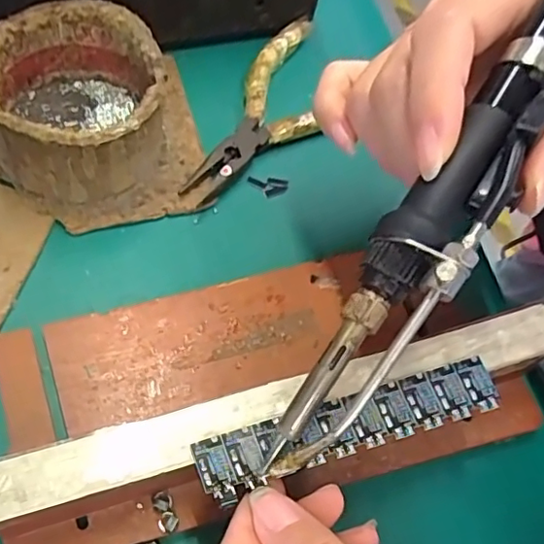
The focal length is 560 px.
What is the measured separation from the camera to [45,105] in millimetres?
300

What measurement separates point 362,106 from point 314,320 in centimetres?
8.2

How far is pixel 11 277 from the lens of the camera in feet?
0.800

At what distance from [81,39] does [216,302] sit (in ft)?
0.492

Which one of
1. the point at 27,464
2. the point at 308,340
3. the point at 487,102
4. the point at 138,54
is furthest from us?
the point at 138,54

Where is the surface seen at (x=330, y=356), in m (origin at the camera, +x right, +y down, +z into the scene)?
(0.017, 0.028, 0.185)

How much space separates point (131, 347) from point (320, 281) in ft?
0.296

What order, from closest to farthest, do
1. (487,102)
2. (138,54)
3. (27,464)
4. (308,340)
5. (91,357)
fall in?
1. (27,464)
2. (487,102)
3. (91,357)
4. (308,340)
5. (138,54)

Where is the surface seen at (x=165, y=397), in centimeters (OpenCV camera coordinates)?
(-4.4, 5.1, 22.1)

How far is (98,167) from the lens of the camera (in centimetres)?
25.7

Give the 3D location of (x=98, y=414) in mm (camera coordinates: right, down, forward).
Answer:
(-70, 56, 212)

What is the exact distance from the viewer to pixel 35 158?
247mm

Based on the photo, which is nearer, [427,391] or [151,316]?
[427,391]

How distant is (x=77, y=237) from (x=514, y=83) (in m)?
0.174

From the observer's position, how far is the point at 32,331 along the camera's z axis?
22.8 centimetres

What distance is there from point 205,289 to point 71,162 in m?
0.079

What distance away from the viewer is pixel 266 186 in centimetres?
30.2

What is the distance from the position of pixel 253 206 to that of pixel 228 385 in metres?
0.100

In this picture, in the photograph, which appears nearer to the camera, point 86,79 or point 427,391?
point 427,391

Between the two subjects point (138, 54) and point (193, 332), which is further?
point (138, 54)

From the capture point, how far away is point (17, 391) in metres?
0.210

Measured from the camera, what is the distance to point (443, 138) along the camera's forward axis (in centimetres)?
19.2

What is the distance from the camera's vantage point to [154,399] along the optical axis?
22.0cm
